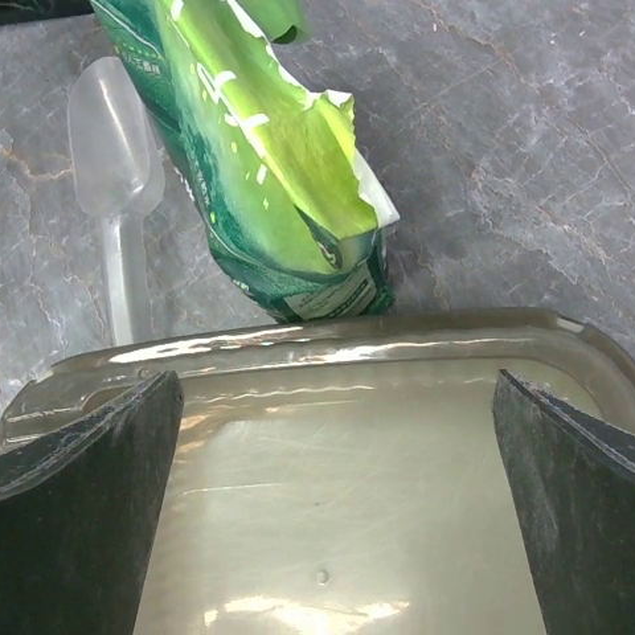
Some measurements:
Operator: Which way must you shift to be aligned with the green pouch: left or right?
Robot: left
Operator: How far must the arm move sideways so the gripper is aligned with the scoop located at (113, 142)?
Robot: 15.8cm to the left
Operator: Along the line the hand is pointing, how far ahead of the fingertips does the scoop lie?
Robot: 27.0cm
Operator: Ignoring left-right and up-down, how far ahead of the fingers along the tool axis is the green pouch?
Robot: 5.5cm
